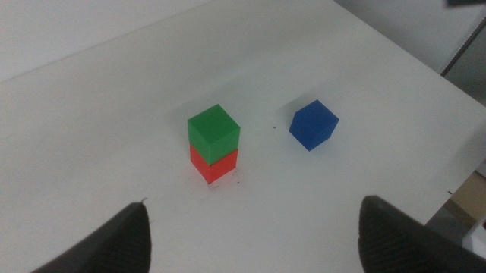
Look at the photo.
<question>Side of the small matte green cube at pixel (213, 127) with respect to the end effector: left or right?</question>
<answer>Left.</answer>
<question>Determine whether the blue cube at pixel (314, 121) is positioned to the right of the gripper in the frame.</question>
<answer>Yes.</answer>
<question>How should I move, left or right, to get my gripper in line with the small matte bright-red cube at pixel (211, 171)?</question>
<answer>Left.</answer>
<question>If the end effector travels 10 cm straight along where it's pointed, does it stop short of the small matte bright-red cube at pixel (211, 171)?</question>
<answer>Yes.</answer>
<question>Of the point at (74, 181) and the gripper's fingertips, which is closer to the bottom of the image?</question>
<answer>The gripper's fingertips.</answer>
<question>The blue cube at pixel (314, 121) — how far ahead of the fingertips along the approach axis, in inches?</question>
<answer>16.1 in.</answer>
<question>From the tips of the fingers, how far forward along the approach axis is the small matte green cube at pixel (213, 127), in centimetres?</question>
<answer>32.1 cm.</answer>
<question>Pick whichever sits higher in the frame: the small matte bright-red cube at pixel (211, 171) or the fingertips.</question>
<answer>The small matte bright-red cube at pixel (211, 171).</answer>
